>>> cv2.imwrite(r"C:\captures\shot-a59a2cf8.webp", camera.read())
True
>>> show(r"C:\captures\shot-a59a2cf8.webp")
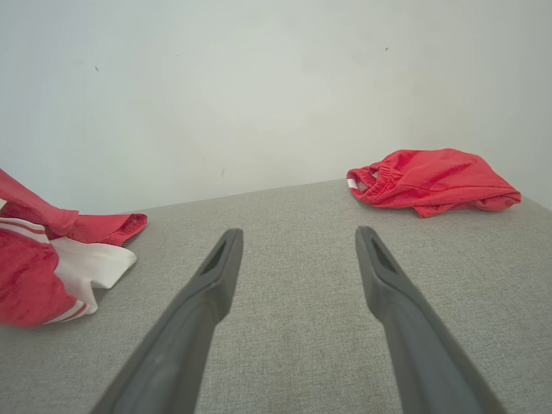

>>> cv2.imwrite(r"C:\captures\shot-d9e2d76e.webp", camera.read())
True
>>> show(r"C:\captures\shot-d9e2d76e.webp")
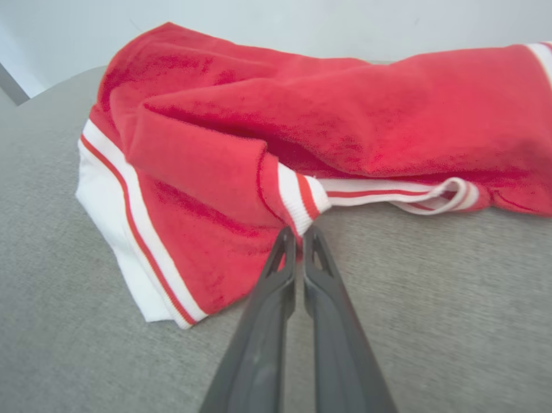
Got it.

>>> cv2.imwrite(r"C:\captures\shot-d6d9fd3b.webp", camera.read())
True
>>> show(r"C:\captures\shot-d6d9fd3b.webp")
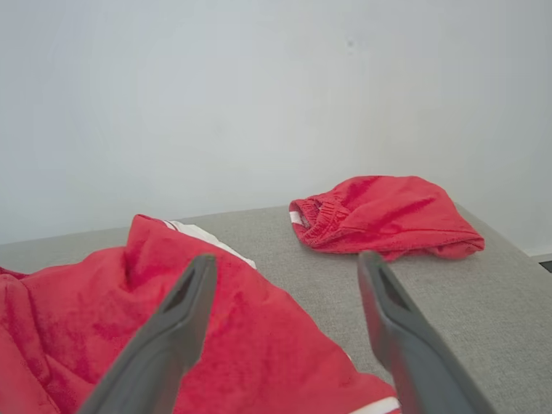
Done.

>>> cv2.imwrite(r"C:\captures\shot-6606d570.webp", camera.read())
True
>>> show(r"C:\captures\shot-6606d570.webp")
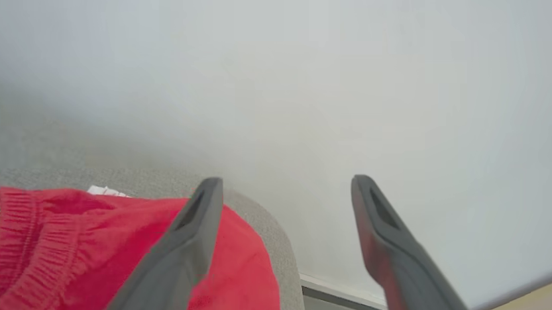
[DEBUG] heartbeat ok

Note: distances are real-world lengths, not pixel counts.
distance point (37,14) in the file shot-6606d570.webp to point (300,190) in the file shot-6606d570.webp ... 0.382 m
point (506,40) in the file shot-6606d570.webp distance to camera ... 0.372 m
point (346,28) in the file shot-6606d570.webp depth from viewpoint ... 0.364 m
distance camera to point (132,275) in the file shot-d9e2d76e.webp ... 0.147 m
